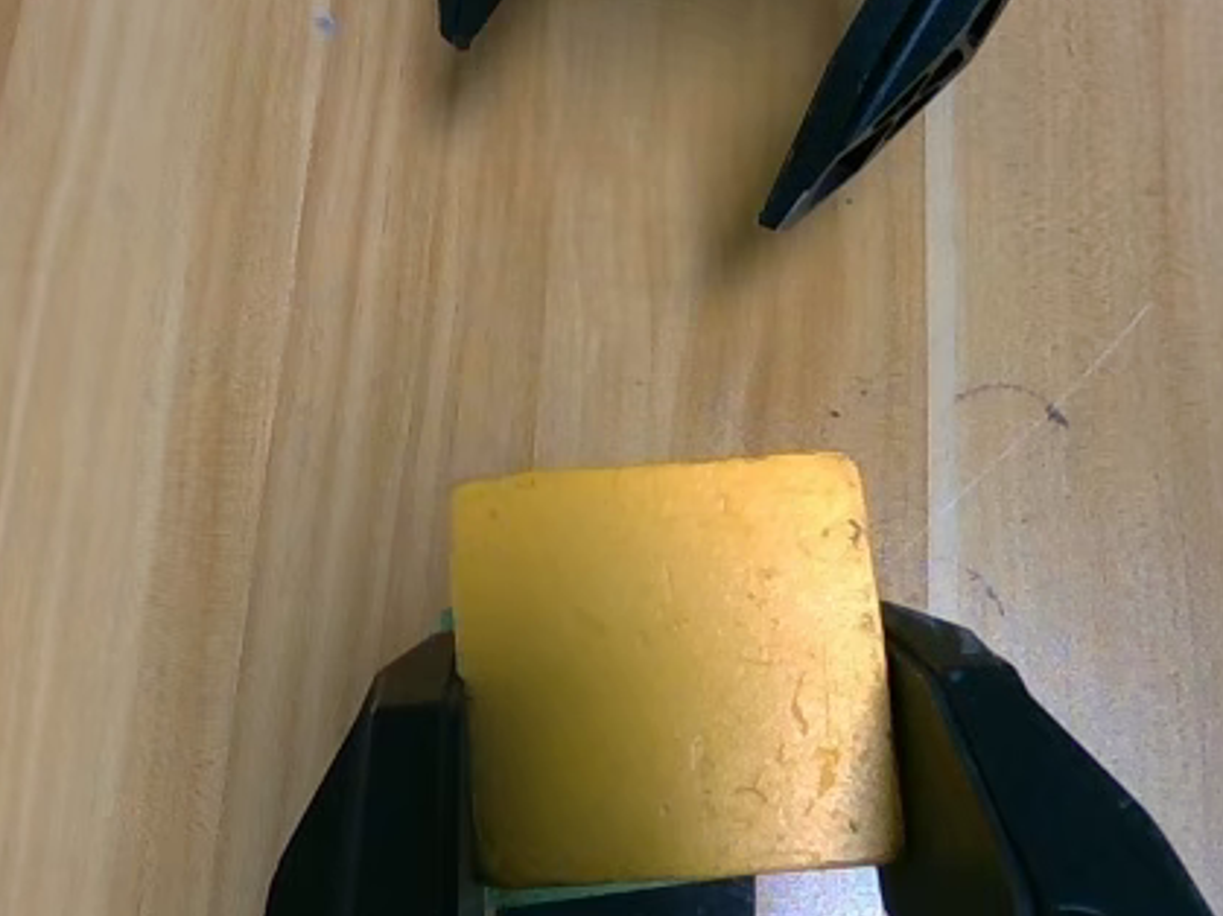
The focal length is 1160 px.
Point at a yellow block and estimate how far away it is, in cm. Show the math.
Pixel: (669, 622)
Opposite edges: (469, 689), (882, 652)
Size in the image = √((882 − 469)² + (689 − 652)²) = 415 px
Actual size ≈ 3.9 cm
Distance from the camera = focal length × actual size / size in the image = 1160 × 3.9 / 415 = 10.9 cm
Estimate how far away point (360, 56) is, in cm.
26.9
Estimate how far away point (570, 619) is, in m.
0.11
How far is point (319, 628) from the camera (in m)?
0.24
